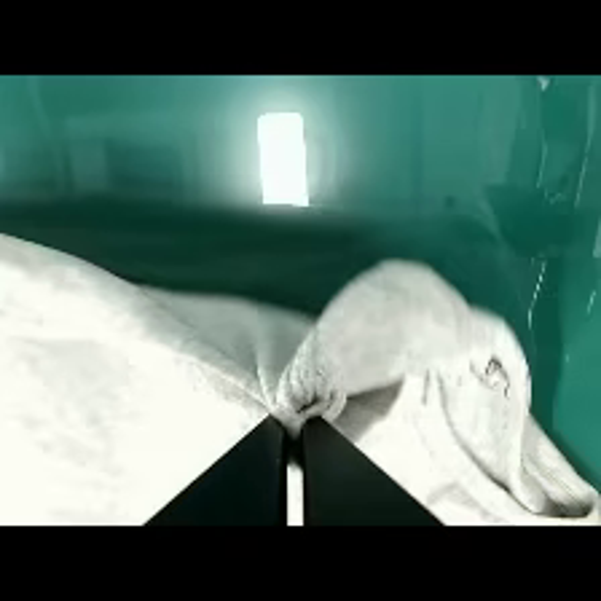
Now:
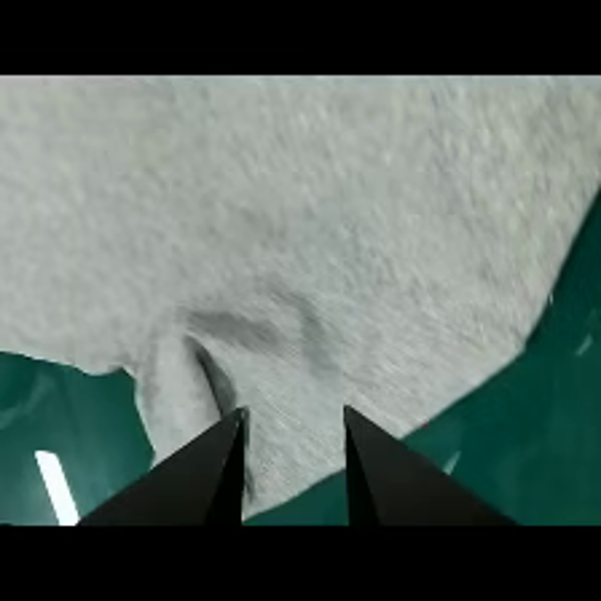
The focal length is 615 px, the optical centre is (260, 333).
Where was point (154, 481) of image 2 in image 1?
on the gripper
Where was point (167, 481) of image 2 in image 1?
on the gripper
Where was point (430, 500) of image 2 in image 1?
on the gripper
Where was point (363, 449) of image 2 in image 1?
on the gripper
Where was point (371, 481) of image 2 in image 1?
on the gripper
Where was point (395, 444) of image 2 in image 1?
on the gripper
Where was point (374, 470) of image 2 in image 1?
on the gripper
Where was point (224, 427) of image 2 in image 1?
on the gripper
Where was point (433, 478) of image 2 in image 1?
on the gripper
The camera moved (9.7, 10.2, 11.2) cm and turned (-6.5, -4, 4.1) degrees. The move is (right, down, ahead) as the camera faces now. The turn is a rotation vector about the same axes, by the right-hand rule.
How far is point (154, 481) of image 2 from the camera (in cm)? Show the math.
In image 1: it moves with the camera, so can't triangulate
Depth ≈ 12.0 cm
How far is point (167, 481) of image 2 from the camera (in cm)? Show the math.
In image 1: it moves with the camera, so can't triangulate
Depth ≈ 12.0 cm
